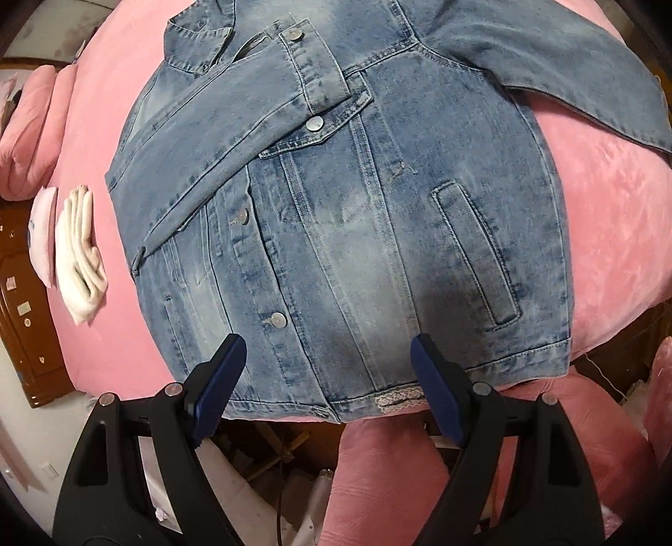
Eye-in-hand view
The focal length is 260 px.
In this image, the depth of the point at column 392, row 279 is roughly 8.7 in.
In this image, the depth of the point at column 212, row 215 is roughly 10.9 in.
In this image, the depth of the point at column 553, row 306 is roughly 6.7 in.
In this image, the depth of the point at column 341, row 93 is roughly 8.0 in.
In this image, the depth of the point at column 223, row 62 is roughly 9.7 in.
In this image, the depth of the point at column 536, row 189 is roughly 6.5 in.
